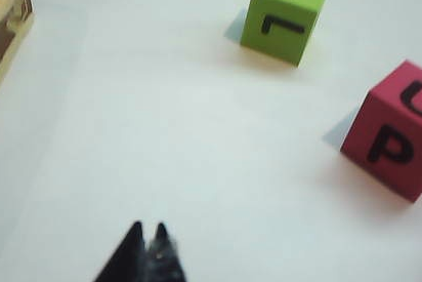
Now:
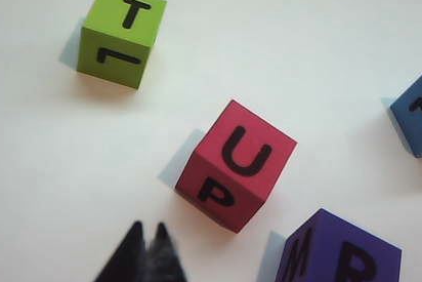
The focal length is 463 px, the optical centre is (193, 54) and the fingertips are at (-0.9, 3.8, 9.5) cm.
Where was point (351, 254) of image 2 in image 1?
out of view
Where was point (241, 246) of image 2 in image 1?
[418, 217]
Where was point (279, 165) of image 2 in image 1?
out of view
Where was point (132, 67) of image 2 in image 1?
[296, 38]
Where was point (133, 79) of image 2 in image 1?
[295, 54]
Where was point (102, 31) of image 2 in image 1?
out of view
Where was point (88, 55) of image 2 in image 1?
[253, 27]
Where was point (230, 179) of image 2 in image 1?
[412, 123]
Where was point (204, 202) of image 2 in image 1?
[374, 164]
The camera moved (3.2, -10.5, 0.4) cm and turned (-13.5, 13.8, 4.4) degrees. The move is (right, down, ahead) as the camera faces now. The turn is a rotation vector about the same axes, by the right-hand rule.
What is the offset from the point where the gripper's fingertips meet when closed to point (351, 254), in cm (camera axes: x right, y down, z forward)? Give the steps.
Same point in image 1: out of view, so can't triangulate
Depth ~ 25.6 cm
Right of the camera ~ 8.7 cm
Down from the camera ~ 10.9 cm
From the fingertips = (right, down, depth) - fingertips = (8.7, 10.9, 25.6) - (-0.9, 3.8, 9.5) = (9.6, 7.1, 16.1) cm
Would the fingertips close on that exact spot? no
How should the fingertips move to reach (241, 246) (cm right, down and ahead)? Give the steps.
Same point in image 1: (418, 217)
Lens distortion: small
Corrected for the turn = (418, 217) rotated by (13.5, -13.8, -4.4) degrees = (291, 82)
Parallax in y = 82 - 246 = -164 px
Pixels from centre = 82 - 54 = 28 px
Depth = (focal length * move down - pixels from centre * move ahead) / parallax = (463 * (-10.5) - 28 * 0.4) / (-164) = (-4861.5 - 11.2) / (-164) = -4872.7 / (-164) = 29.7 cm
Right of the camera = (x - centre x) * depth / focal length = (241 - 193) * 29.7 / 463 = 3.1 cm
Down from the camera = (y - centre y) * depth / focal length = (246 - 54) * 29.7 / 463 = 12.3 cm
From the fingertips = (right, down, depth) - fingertips = (3.1, 12.3, 29.7) - (-0.9, 3.8, 9.5) = (4.0, 8.5, 20.2) cm
Would the fingertips close on that exact spot? no
